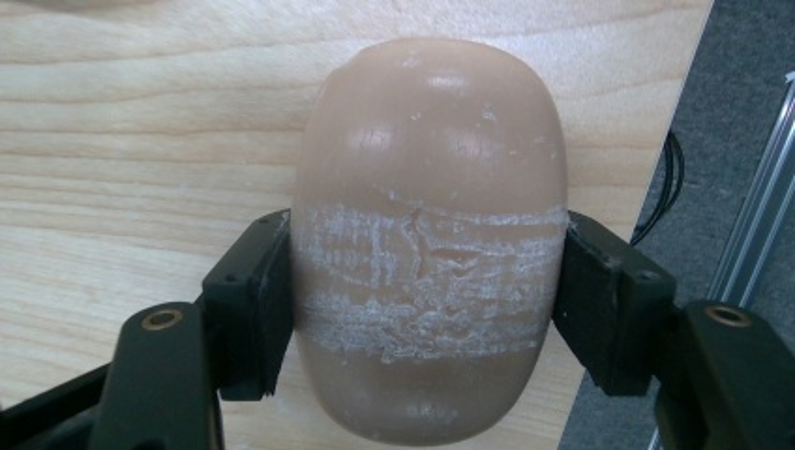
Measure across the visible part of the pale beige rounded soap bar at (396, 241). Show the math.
Real span ≈ 5.3 cm
Endpoints: (293, 241), (561, 241)
Span in pixels = 561 - 293 = 268 px
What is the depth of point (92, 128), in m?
0.106
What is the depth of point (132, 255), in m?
0.116
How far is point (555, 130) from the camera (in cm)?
7.9
